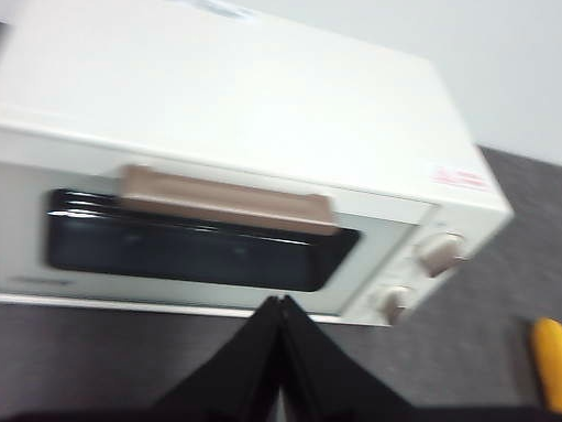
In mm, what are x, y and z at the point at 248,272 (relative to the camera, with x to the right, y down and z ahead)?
(-27, 51, 413)

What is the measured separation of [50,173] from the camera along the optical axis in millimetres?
298

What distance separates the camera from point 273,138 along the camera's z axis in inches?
13.49

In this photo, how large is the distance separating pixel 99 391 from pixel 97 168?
19.4 centimetres

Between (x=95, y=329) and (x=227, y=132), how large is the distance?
217mm

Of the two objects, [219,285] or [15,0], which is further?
[15,0]

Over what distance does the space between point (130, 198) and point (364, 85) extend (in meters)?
0.243

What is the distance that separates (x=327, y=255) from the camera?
0.401m

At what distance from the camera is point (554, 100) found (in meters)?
0.815

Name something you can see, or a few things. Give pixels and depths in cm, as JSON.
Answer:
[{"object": "oven", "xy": [217, 144], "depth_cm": 31.8}]

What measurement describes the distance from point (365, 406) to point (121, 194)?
240mm

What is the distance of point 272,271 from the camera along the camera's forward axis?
0.415 m

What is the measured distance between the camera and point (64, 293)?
0.395 metres

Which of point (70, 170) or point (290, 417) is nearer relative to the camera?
point (290, 417)

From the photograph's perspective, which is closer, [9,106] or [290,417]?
[290,417]

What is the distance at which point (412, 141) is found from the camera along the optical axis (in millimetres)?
399

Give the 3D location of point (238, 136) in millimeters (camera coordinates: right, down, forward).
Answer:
(-29, -50, 332)

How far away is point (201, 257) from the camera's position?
39.2 centimetres
